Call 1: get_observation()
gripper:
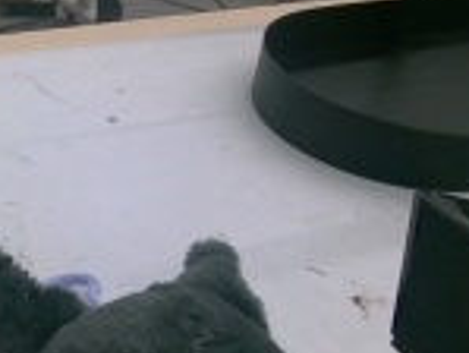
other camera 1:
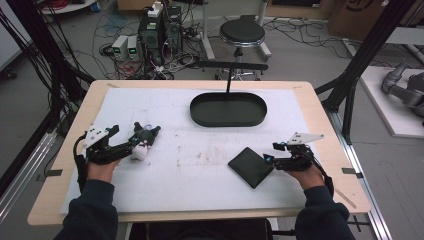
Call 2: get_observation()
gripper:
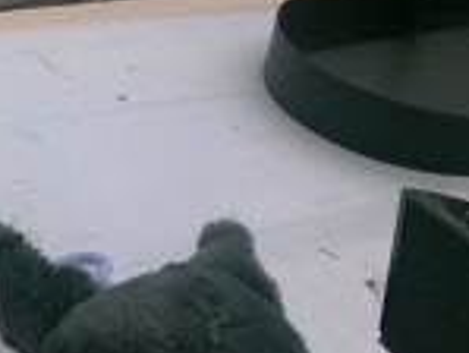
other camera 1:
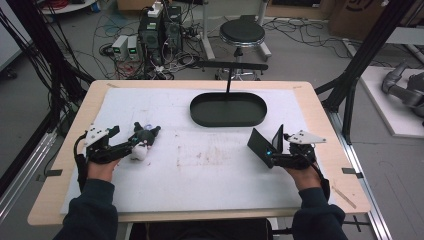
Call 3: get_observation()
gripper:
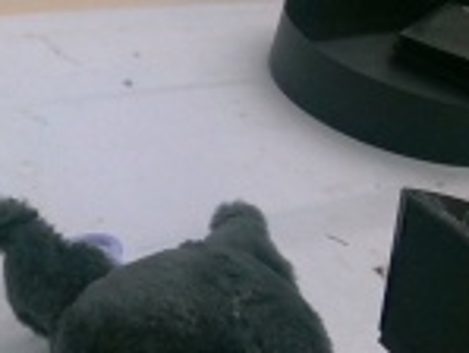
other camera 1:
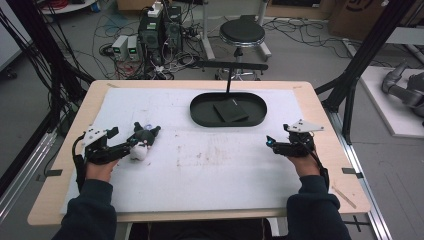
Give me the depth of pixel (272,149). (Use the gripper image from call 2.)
32.6 centimeters.

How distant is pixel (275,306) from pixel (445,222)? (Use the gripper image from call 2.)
9.5 centimeters.

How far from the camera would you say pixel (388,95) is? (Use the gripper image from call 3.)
32.1 centimeters.

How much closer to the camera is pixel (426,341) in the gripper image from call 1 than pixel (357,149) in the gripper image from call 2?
22.7 centimeters.

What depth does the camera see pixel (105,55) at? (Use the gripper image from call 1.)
41.0 centimeters.

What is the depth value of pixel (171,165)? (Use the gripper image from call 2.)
29.9 centimeters.

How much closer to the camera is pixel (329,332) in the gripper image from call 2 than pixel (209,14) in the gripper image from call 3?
19.9 centimeters.

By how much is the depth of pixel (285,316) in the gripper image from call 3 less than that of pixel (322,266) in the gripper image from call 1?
11.7 centimeters.

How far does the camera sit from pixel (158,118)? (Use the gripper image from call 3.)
31.8 centimeters.

